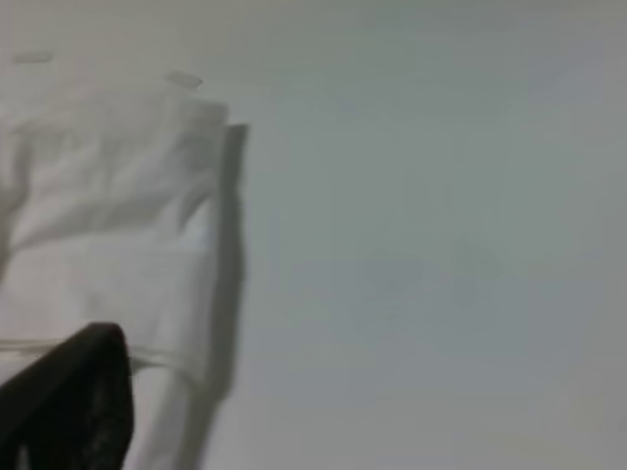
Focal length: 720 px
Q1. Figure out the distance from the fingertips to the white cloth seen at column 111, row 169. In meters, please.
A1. About 0.347 meters.

